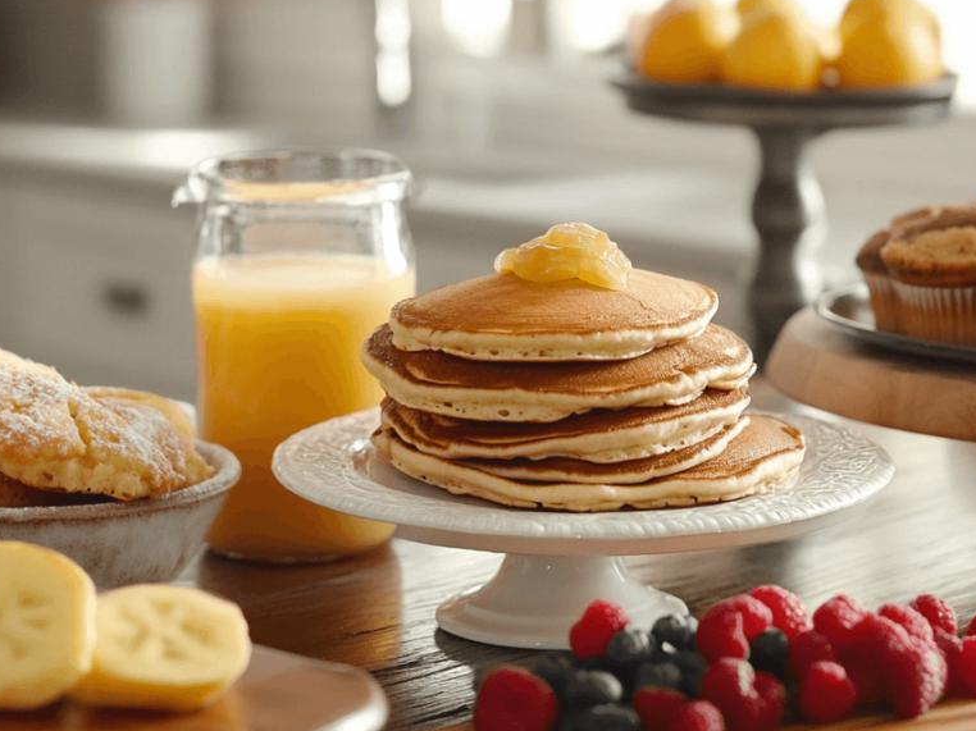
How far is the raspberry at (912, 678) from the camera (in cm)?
107.1
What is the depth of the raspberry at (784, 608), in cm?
109.4
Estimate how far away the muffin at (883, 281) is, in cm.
134.9
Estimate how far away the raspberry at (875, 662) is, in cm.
107.9
